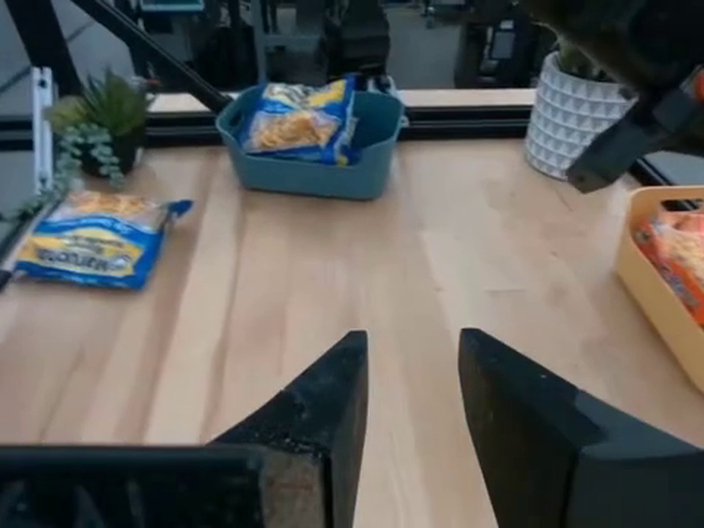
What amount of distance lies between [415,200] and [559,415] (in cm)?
49.6

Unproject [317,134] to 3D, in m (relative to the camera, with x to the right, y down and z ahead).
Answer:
(-0.036, -0.136, 0.501)

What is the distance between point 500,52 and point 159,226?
2.68 meters

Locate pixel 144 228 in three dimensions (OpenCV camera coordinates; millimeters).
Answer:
(-198, -34, 459)

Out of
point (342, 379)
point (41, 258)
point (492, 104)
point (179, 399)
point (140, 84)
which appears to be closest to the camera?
point (342, 379)

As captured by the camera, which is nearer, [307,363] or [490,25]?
[307,363]

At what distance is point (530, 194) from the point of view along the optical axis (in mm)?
562

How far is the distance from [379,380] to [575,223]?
0.30 m

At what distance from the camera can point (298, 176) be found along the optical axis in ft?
1.73

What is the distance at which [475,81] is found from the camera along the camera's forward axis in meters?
2.81

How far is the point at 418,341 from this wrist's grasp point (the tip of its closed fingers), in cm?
28.9

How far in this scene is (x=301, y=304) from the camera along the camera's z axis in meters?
0.42

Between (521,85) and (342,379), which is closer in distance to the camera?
(342,379)

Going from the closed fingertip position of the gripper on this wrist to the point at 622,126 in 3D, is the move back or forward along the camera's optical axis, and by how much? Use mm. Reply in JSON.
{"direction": "forward", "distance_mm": 161}

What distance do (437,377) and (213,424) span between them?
16.7 cm

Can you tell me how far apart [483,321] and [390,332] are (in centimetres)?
8.1

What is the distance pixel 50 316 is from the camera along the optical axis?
16.15 inches

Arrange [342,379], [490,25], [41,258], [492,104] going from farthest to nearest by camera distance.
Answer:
[490,25], [492,104], [41,258], [342,379]

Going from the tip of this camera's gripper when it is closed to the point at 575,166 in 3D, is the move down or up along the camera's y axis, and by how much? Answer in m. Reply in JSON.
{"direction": "up", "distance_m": 0.079}

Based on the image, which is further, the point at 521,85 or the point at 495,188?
the point at 521,85

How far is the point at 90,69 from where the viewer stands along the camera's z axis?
1.754 feet

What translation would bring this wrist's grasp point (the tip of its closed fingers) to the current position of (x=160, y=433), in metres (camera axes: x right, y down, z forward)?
(-0.145, 0.097, 0.220)

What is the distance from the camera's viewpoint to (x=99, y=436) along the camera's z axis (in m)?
0.33

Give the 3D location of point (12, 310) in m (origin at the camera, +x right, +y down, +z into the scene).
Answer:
(-0.294, 0.040, 0.416)

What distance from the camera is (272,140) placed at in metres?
0.52

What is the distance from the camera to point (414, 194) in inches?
21.94

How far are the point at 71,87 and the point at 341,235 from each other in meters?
0.39
